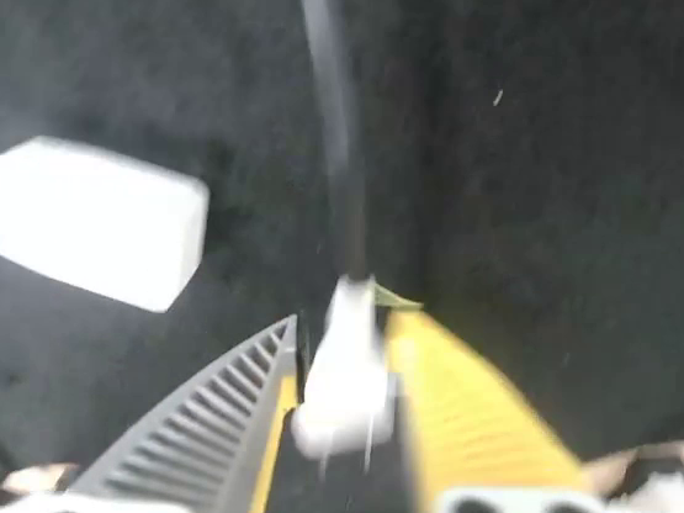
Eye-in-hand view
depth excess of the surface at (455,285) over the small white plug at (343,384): 4.8 cm.
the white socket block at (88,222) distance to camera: 14.1 cm.
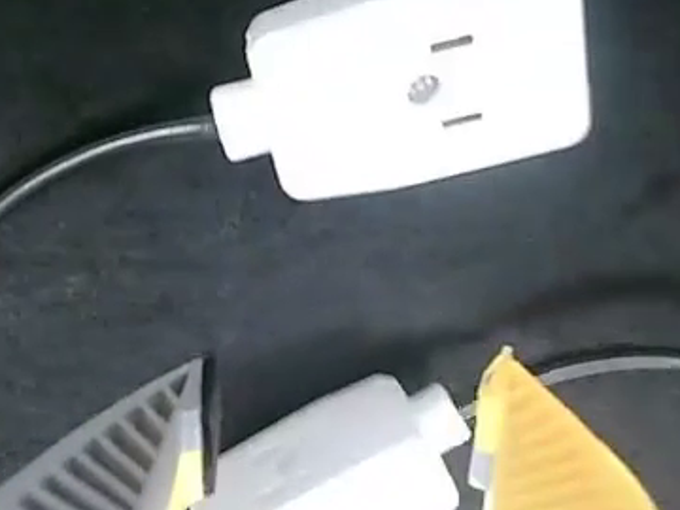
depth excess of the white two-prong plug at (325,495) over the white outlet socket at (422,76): 3.4 cm.
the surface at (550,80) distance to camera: 13.3 cm.
